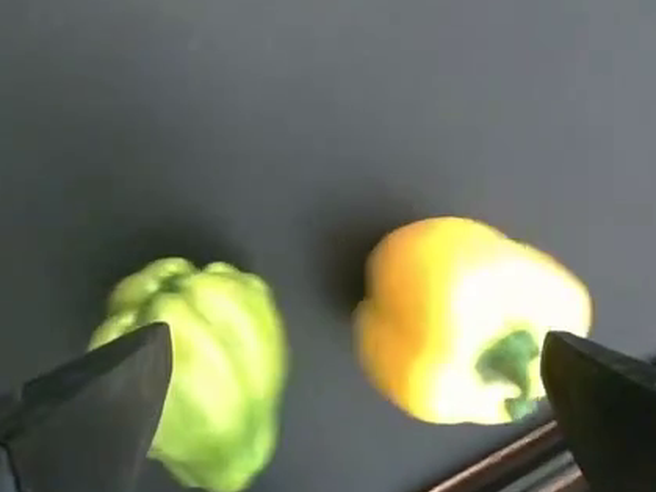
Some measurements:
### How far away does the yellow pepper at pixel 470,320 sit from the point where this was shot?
Close to 173 millimetres.

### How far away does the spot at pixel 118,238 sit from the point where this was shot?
Close to 197 millimetres.

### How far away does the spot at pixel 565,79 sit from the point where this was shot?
Close to 241 millimetres.

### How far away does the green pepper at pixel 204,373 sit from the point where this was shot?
Close to 158 millimetres.

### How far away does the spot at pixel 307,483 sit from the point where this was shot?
Close to 260 millimetres.

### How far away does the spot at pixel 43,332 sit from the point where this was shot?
Close to 197 millimetres.

